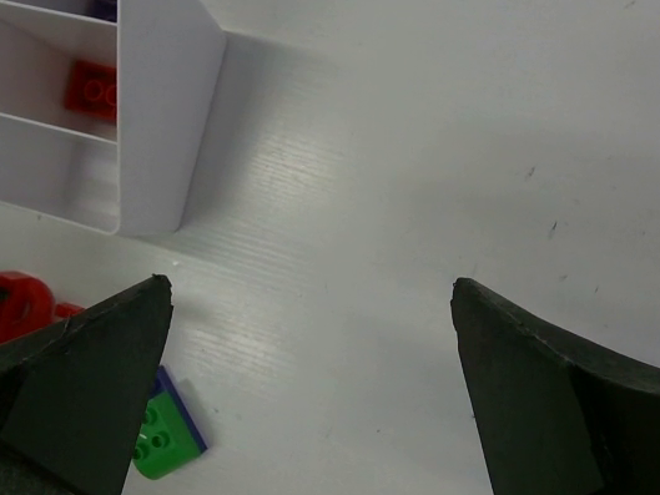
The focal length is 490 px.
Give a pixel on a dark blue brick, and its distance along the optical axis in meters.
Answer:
(104, 8), 0.308 meters

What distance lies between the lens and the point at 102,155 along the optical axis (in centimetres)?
33.2

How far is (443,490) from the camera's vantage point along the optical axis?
305 millimetres

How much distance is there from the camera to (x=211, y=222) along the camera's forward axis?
32.5 cm

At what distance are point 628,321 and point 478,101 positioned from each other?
15.7 cm

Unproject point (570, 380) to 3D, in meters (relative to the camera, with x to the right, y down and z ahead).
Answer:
(0.037, 0.021, 0.077)

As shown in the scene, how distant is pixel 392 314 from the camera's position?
30.8 centimetres

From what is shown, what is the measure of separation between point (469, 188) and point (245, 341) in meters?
0.17

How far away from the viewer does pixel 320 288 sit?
1.032ft

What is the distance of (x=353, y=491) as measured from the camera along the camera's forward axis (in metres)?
0.31

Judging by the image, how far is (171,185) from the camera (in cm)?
29.7

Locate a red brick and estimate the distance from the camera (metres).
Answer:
(94, 91), 0.313 metres

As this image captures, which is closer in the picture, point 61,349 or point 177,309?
point 61,349

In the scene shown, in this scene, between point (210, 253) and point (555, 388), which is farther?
point (210, 253)

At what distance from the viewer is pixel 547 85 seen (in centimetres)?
29.2

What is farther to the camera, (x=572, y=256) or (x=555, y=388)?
(x=572, y=256)

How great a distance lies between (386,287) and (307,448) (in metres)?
0.12

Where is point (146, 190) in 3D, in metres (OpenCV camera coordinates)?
(-0.102, -0.032, 0.269)

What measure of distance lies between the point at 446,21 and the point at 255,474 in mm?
314
